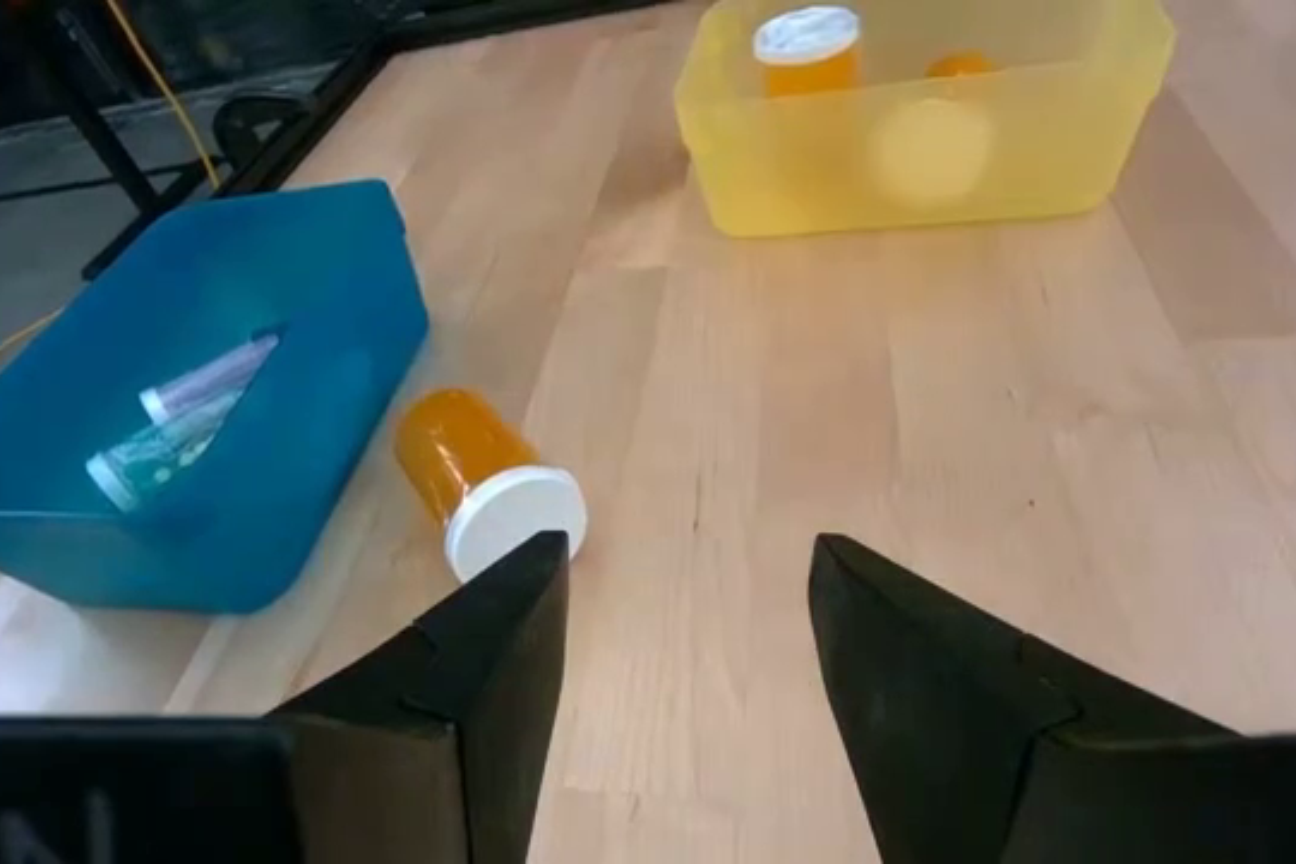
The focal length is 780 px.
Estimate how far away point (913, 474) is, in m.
0.252
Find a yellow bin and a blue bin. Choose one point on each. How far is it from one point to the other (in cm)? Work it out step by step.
Yellow bin: at (932, 145), depth ≈ 31.4 cm
Blue bin: at (164, 411), depth ≈ 33.2 cm
Offset across the image ≈ 34.0 cm
Depth offset = 33.2 - 31.4 = 1.8 cm
Distance = sqrt(offset across the image^2 + depth offset^2) = sqrt(34.0^2 + 1.8^2) = 34.0 cm
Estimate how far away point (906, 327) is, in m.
0.301
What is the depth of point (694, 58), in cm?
36.0
